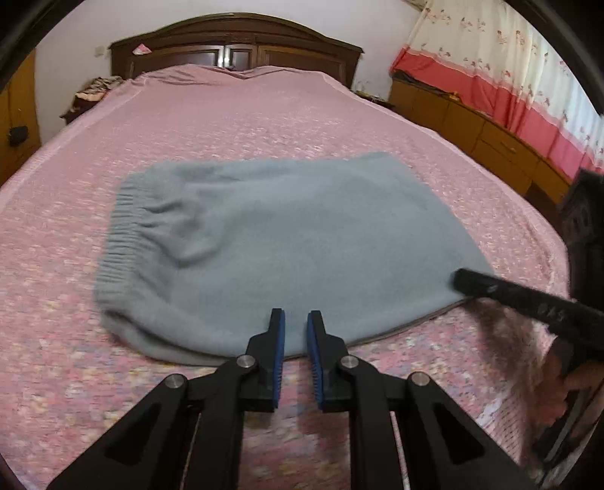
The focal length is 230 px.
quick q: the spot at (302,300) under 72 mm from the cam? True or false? false
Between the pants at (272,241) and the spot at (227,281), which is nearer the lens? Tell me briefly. The closer one is the spot at (227,281).
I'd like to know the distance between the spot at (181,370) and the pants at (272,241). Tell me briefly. About 103 mm, straight-line.
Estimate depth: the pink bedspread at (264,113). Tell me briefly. 432 mm from the camera.
